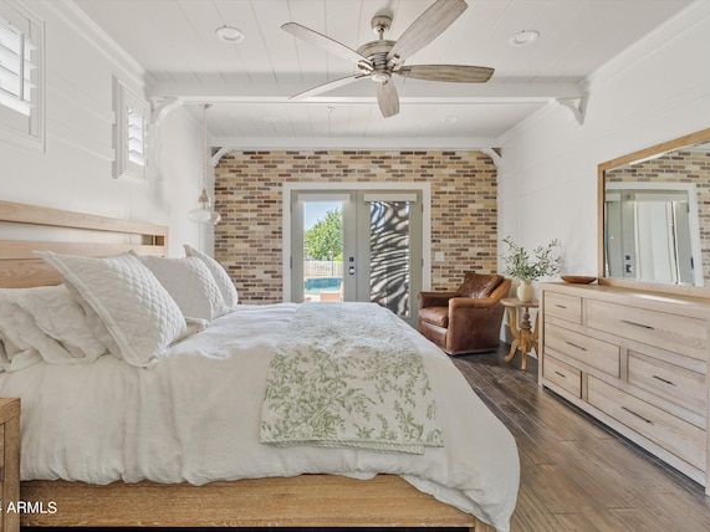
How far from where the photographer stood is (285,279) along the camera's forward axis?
16.9 ft

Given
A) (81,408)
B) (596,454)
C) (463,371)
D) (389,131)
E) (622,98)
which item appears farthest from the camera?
(389,131)

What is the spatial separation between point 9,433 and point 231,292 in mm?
1593

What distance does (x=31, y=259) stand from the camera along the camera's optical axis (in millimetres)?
1986

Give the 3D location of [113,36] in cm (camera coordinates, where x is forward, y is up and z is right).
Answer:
(268, 153, -161)

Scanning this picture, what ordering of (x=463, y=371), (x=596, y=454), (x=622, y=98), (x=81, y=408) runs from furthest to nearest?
(x=463, y=371)
(x=622, y=98)
(x=596, y=454)
(x=81, y=408)

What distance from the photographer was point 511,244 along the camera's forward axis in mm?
4541

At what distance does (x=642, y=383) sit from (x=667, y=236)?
0.96 meters

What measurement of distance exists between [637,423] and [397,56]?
2495mm

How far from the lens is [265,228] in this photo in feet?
16.9

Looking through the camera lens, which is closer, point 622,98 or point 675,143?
point 675,143

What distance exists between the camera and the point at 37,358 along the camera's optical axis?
4.96ft

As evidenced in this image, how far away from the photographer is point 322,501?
140cm

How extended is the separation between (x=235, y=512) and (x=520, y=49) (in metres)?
3.22

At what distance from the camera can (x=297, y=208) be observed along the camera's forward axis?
5171mm

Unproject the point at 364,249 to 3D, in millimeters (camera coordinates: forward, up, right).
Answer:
(5197, 223, 136)

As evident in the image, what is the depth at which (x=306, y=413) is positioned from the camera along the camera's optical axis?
1.39m

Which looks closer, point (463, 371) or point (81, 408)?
point (81, 408)

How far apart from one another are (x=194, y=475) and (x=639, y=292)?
2.77 m

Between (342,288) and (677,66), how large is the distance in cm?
390

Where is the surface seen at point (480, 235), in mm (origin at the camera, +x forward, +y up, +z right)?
(5205, 407, 1680)

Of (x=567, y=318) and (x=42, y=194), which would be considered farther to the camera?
(x=567, y=318)

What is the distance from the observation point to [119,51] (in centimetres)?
284
